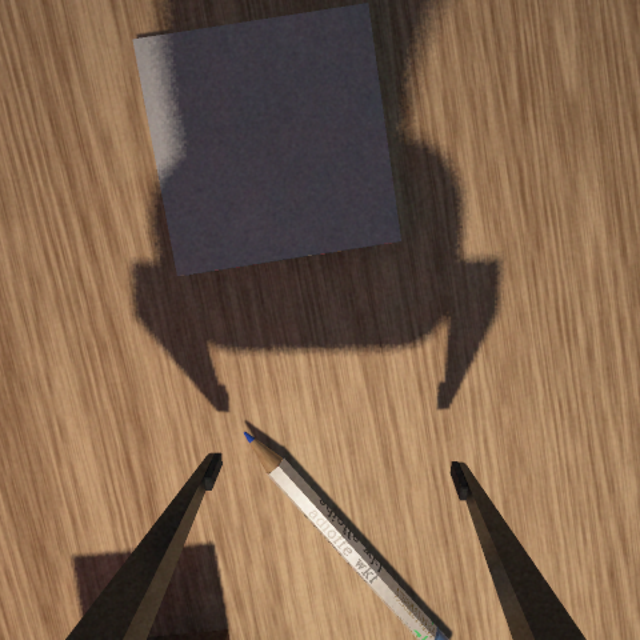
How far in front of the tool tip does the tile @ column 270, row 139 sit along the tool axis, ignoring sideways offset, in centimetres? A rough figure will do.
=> 5 centimetres.
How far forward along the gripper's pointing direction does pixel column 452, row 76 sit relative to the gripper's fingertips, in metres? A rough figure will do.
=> 0.06 metres.
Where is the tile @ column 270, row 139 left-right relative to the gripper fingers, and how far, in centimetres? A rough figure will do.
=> Left 3 centimetres.
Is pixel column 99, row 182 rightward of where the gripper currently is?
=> No.
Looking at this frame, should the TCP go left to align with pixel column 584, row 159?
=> No.
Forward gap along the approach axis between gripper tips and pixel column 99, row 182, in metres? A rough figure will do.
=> 0.04 metres.
